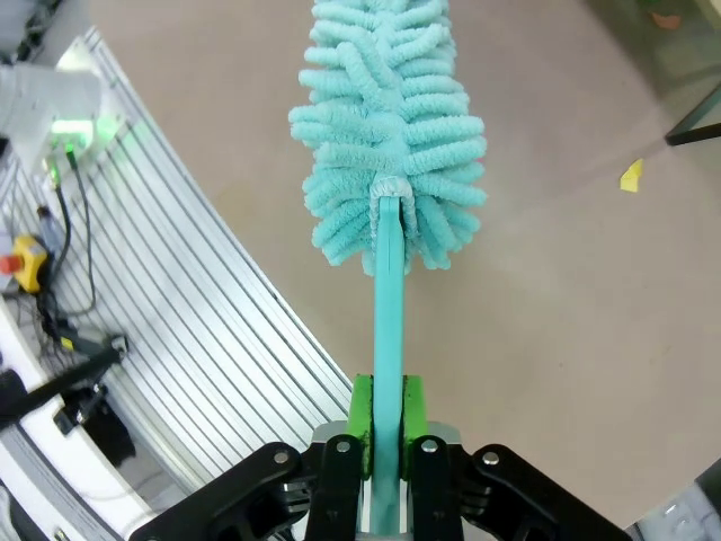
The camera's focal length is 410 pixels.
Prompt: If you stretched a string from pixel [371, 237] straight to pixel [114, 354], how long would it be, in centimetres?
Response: They're about 49.5 centimetres apart.

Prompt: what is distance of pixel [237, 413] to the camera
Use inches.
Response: Roughly 23.2 inches from the viewpoint.

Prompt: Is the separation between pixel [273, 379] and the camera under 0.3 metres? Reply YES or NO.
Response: NO

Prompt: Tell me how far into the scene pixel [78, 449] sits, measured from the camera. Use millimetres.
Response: The depth is 564 millimetres.

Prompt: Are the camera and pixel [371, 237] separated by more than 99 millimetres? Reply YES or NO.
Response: YES

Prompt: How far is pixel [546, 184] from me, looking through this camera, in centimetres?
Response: Approximately 32.4 centimetres.

